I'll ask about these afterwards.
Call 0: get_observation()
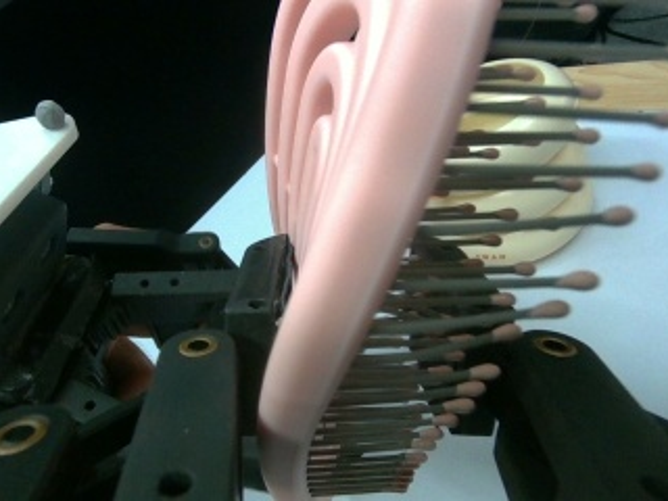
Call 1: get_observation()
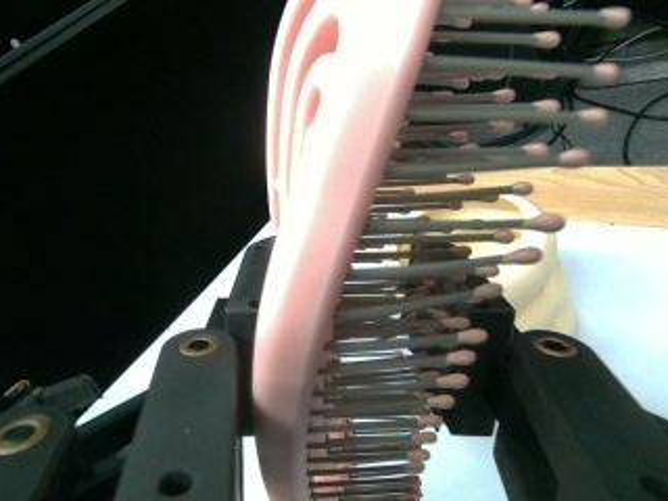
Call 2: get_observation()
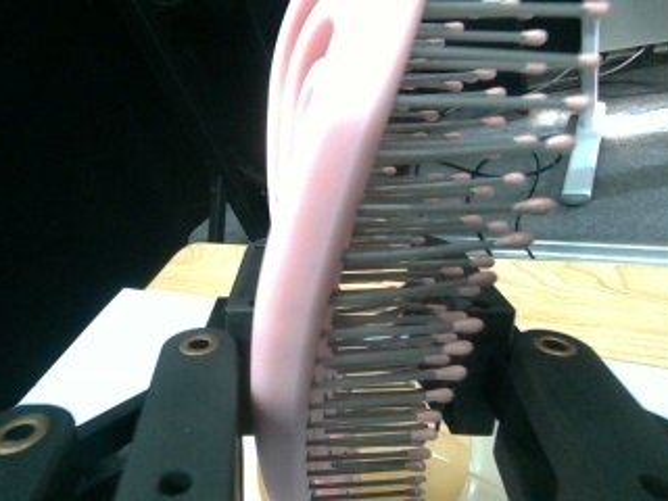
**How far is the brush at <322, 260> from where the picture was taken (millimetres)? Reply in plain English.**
The camera is separated from the brush at <322, 260> by 57 mm.

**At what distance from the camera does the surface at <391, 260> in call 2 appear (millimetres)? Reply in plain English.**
The range from the camera to the surface at <391, 260> in call 2 is 70 mm.

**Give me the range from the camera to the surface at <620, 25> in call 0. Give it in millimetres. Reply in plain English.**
Measured from the camera, the surface at <620, 25> in call 0 is 1536 mm away.

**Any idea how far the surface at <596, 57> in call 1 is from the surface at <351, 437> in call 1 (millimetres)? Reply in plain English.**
From the surface at <596, 57> in call 1 to the surface at <351, 437> in call 1 it is 2043 mm.

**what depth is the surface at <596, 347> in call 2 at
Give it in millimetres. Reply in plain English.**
The camera is separated from the surface at <596, 347> in call 2 by 290 mm.

